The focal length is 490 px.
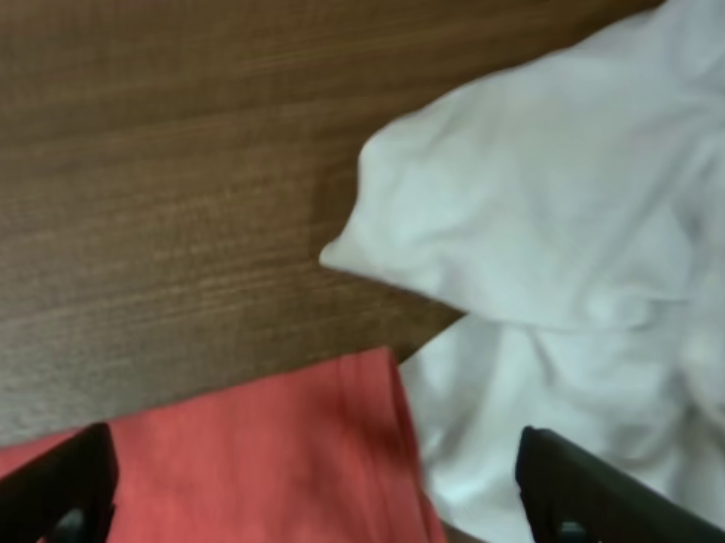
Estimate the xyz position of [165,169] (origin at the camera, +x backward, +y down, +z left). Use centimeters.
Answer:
(-15.8, -3.4, 6.5)

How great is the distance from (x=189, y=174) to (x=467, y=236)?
0.300ft

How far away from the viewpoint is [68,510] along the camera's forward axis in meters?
0.073

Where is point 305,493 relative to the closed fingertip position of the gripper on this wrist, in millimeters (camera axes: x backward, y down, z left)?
(-40, 27, 9)

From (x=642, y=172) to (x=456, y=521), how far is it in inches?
4.10

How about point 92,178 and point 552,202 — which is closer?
point 552,202

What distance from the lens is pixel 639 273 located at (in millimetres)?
128

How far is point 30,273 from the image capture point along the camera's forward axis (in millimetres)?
150

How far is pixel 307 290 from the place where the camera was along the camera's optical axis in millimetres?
148

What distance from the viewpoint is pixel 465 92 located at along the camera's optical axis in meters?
0.145

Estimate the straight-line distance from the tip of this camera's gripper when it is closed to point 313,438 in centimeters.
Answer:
4.5

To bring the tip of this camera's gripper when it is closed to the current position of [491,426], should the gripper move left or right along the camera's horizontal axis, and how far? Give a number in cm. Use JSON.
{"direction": "right", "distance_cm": 4.1}

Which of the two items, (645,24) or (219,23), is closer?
(645,24)

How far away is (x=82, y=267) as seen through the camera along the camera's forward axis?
151 millimetres

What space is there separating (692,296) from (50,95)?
0.208m

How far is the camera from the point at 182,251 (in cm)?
15.1

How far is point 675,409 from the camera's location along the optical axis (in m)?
0.126

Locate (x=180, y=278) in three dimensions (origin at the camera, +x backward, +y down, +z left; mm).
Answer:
(-149, 2, 57)

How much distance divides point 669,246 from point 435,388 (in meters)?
0.070

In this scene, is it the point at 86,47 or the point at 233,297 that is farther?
the point at 86,47

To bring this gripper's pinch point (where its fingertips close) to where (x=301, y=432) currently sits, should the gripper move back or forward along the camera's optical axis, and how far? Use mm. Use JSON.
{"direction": "forward", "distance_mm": 43}

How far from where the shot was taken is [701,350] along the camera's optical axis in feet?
0.409

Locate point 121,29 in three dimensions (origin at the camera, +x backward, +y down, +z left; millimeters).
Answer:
(-170, -88, 87)

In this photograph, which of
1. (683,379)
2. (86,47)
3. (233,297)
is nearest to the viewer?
(683,379)

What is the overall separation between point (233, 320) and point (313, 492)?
0.054m

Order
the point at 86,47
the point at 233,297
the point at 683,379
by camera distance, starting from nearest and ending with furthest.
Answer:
1. the point at 683,379
2. the point at 233,297
3. the point at 86,47

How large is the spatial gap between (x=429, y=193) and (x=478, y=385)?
0.173ft
